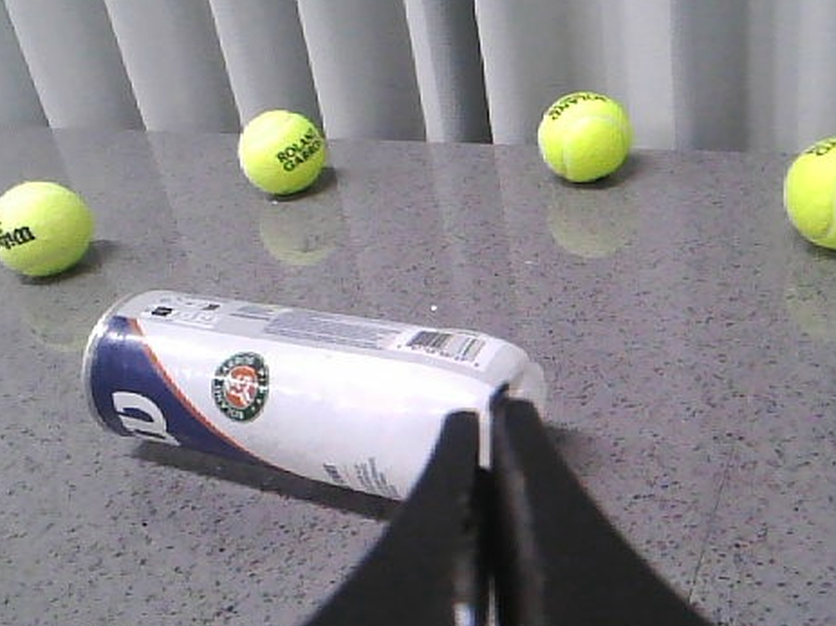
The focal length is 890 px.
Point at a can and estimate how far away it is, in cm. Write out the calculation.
Location: (329, 397)
Edge pixels: (301, 475), (323, 312)
Size in the image = √((323 − 301)² + (475 − 312)²) = 164 px
True size ≈ 7.0 cm
Depth = focal length × true size / size in the image = 890 × 7.0 / 164 = 38.0 cm
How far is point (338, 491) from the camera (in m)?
0.402
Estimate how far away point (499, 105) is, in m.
0.768
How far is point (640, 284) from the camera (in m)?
0.526
